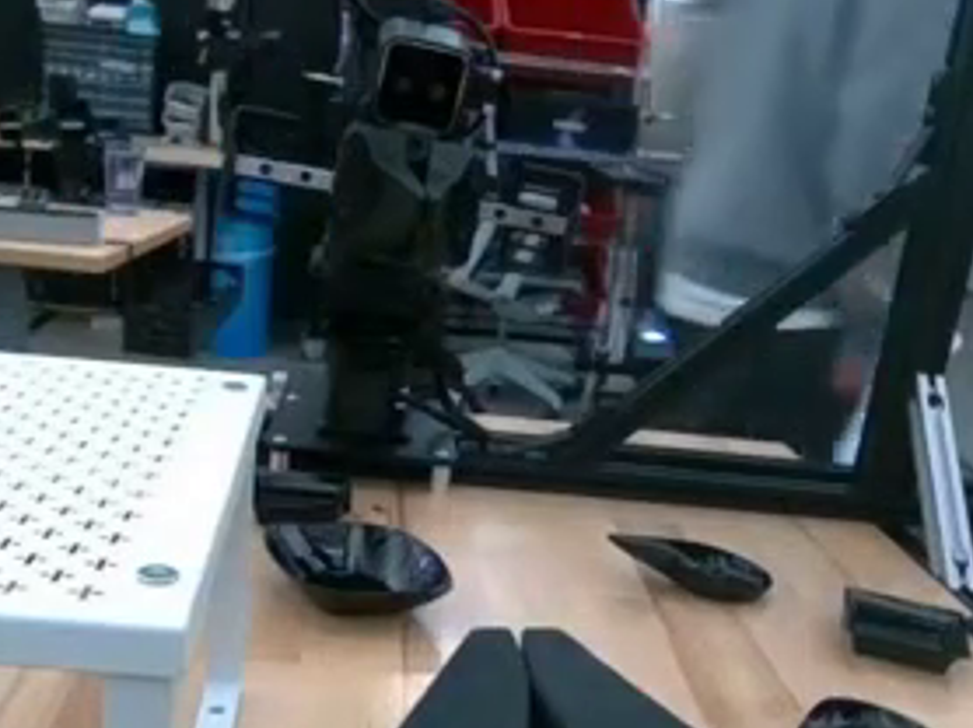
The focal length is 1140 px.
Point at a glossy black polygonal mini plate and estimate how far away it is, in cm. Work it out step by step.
Pixel: (362, 568)
Endpoints: (281, 568), (446, 568)
Apparent size = 446 - 281 = 165 px
Actual size ≈ 8.4 cm
Depth = focal length · actual size / apparent size = 1140 · 8.4 / 165 = 58.0 cm
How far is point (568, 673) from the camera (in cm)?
9.2
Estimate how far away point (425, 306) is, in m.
0.732
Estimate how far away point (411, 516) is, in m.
0.705
